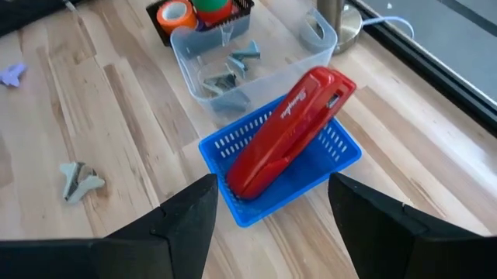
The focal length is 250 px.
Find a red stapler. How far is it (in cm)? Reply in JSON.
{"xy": [313, 101], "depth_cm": 23.1}
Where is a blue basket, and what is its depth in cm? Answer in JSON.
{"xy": [331, 151], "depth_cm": 31.3}
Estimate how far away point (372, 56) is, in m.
0.391
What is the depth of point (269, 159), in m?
0.260
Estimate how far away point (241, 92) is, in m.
0.315
